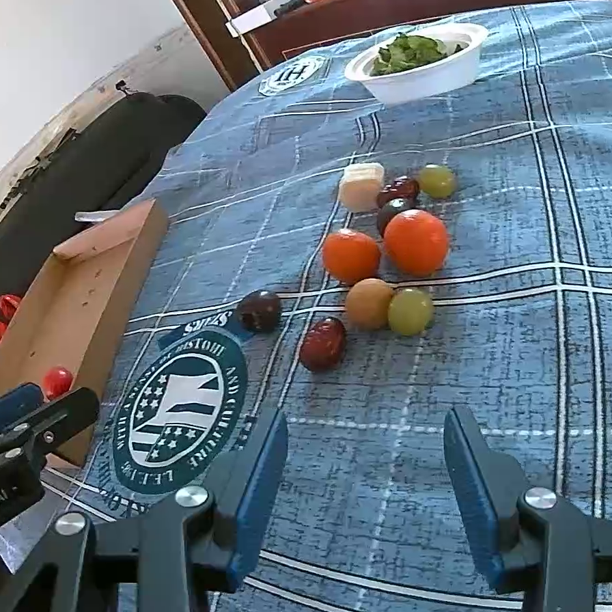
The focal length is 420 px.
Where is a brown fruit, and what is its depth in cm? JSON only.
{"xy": [369, 298], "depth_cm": 21.0}
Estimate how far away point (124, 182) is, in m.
1.123
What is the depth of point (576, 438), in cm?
14.2
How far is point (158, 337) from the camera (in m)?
0.301
